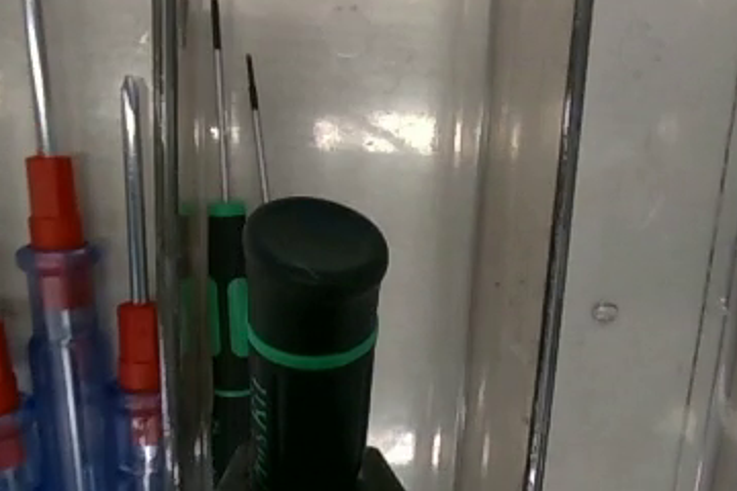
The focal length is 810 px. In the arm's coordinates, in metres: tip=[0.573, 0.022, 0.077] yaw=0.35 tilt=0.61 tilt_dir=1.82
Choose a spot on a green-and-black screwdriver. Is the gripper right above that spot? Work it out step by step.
Green-and-black screwdriver: pixel (310, 354)
Going straight down, the gripper lands at: (304, 463)
Offset right in the picture ≈ -0.002 m
Offset up in the picture ≈ 0.034 m
Picture right, in the arm's axes = (cos(yaw), sin(yaw)) = (cos(0.35), sin(0.35)) = (0.939, 0.343)
Picture up, in the arm's axes = (-sin(yaw), cos(yaw)) = (-0.343, 0.939)
Move = offset right · picture right + offset up · picture up = -0.002 · (0.939, 0.343) + 0.034 · (-0.343, 0.939) = (-0.014, 0.031) m
Goal = tip + move = (0.573, 0.022) + (-0.014, 0.031) = (0.559, 0.053) m
Distance to move = √((-0.014)² + 0.031²) = 0.034 m
Lined up (within 0.02 m)? 0.034 ≥ 0.02, so no
